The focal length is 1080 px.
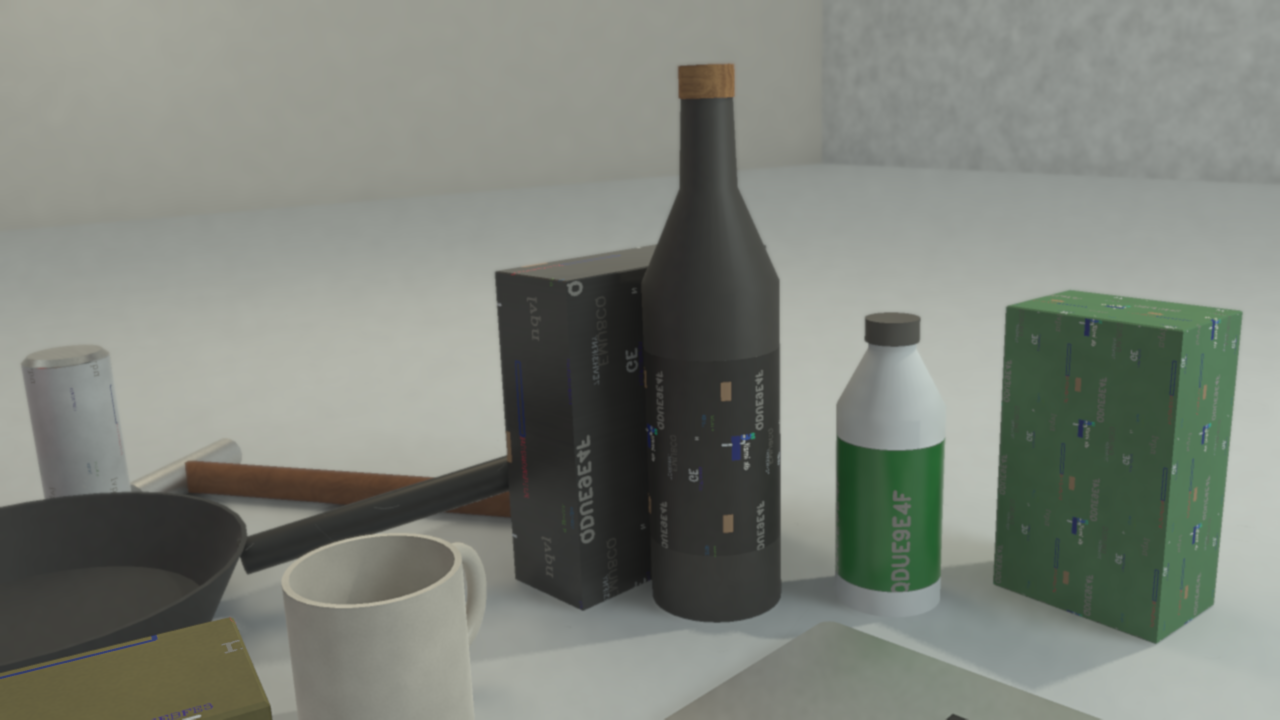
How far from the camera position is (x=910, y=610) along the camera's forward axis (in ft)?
1.963

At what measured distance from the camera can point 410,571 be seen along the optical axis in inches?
20.46

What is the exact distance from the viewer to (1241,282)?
1532 millimetres

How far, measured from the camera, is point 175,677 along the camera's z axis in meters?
0.195

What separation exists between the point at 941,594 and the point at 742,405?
0.172m

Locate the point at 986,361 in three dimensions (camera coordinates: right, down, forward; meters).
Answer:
(0.368, 0.002, 1.145)

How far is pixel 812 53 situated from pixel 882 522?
390.9 cm

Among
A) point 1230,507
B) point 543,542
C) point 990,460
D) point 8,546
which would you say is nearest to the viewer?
point 543,542

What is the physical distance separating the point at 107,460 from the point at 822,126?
12.779ft

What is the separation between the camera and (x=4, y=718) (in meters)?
0.184

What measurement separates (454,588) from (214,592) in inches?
7.36

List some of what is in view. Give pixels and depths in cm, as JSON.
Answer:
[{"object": "box", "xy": [1115, 456], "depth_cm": 55.8}, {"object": "bottle", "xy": [889, 475], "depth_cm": 57.9}]

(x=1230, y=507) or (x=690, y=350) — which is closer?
(x=690, y=350)

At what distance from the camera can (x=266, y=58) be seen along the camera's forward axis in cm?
315.5

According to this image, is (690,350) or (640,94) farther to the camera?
(640,94)

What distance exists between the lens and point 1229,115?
2955mm

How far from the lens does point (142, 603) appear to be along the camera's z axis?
0.640 meters

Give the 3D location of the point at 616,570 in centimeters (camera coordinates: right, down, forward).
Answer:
(-1.4, 12.4, 63.2)
